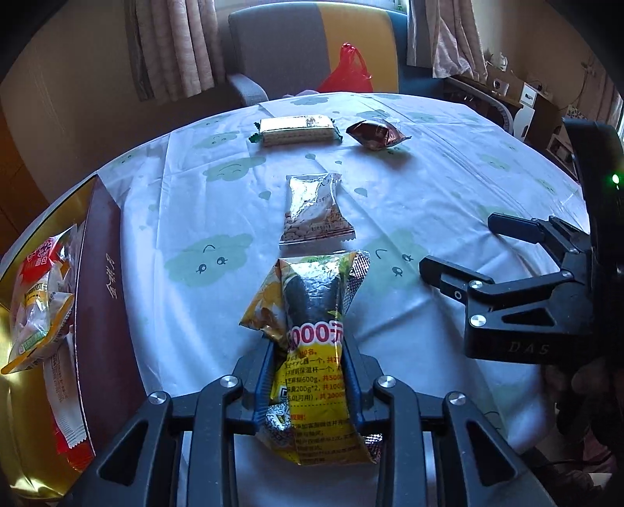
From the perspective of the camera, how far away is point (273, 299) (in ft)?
0.357

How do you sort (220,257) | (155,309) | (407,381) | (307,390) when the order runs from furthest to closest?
(220,257) → (155,309) → (407,381) → (307,390)

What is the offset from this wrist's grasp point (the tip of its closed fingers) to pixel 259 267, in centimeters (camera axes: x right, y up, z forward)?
(-3.1, 3.8, 2.7)

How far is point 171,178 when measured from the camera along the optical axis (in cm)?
23.2

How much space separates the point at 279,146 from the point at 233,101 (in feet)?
3.621

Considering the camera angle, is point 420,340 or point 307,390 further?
point 420,340

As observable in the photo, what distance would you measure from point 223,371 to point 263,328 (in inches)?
1.56

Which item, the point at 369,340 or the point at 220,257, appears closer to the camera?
the point at 369,340

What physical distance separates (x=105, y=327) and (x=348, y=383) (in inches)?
5.12

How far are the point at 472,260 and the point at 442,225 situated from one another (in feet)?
0.131

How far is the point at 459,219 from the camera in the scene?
177mm

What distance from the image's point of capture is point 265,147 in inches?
10.17

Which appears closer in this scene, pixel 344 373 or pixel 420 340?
pixel 344 373

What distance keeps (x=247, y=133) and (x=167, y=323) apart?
0.272m

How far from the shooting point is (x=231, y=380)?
0.248 ft

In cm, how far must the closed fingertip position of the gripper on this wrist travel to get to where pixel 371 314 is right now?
3.9

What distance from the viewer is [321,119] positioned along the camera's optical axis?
26.5 cm

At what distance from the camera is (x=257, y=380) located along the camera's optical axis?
0.255 ft

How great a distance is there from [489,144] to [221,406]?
497 mm

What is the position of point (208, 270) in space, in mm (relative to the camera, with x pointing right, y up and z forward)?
(-68, 1, 158)

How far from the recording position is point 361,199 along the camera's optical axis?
0.194m

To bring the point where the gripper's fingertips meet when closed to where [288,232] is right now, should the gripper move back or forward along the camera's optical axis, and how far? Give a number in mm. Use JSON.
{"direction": "forward", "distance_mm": 33}

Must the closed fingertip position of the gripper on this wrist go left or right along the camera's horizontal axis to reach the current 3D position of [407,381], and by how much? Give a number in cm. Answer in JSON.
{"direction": "right", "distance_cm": 5.3}

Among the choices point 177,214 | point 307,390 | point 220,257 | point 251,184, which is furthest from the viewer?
point 251,184

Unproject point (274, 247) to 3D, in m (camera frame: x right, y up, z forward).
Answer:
(-0.023, 0.017, 0.167)

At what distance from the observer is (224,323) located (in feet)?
0.440

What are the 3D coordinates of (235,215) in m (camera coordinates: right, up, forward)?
(-0.059, 0.047, 0.189)
